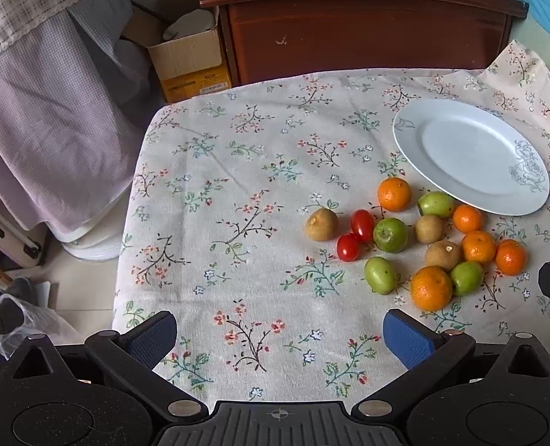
How far is the point at (62, 20) from where the picture was taken? Use a full sentence. The picture puts the point at (62, 20) at a depth of 13.4 in.
How far is the point at (217, 328) from where the picture was taken? Use a full sentence. The picture puts the point at (217, 328) at a depth of 9.4 in.
How far is the point at (61, 99) from where the picture was taken? Use a full sentence. The picture puts the point at (61, 99) at a depth of 16.6 in.
